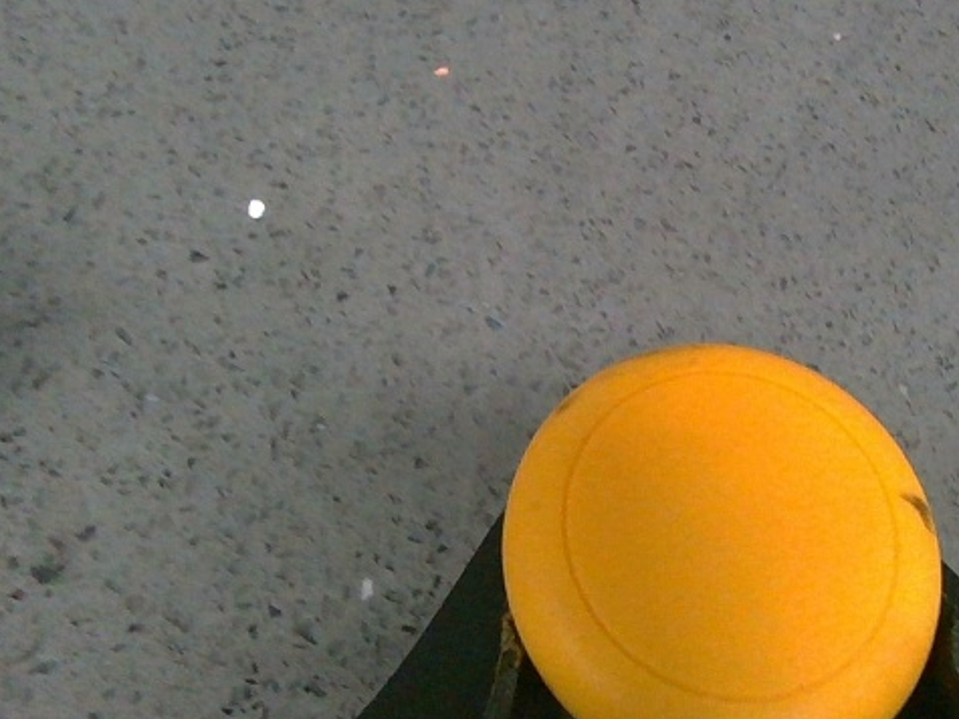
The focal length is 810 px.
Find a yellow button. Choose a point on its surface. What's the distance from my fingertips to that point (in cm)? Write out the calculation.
Where the fingertips would meet: pixel (684, 453), depth ≈ 10.2 cm
Yellow button: pixel (723, 560), depth ≈ 6.6 cm
Ahead = object depth - fingertip depth = 6.6 - 10.2 = -3.6 cm
Right of the fingertips ≈ 0.0 cm
Down from the fingertips ≈ 0.2 cm
Straight-line distance = sqrt(ahead^2 + right^2 + down^2) = sqrt((-3.6)^2 + 0.0^2 + 0.2^2) = 3.6 cm
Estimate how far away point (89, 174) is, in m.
0.173
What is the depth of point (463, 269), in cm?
18.1
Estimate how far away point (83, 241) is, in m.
0.165
